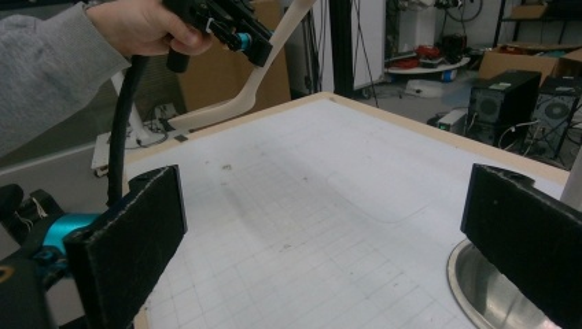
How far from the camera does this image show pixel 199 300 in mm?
306

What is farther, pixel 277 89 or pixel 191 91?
pixel 277 89

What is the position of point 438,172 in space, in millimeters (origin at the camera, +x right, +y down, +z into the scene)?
(220, 12, 443)

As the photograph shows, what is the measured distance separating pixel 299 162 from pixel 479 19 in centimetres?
342.3

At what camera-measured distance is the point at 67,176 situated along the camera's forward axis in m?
2.248

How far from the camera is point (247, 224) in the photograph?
400 mm

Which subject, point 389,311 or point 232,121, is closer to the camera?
point 389,311

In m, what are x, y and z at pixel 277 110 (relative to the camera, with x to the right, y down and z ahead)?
(-0.033, -0.138, 0.767)

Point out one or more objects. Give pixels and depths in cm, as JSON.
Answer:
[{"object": "spoon", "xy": [236, 103], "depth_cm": 30.7}]

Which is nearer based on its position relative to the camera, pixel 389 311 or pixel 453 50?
pixel 389 311

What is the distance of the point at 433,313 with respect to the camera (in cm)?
26.1

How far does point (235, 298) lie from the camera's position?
0.302 m

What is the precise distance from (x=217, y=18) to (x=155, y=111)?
8.497 feet

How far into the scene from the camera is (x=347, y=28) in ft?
4.909

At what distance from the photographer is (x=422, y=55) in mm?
2975

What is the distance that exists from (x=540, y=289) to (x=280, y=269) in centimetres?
28.2

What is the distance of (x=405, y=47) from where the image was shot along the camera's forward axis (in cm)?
314.6

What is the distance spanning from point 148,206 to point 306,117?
2.103 ft
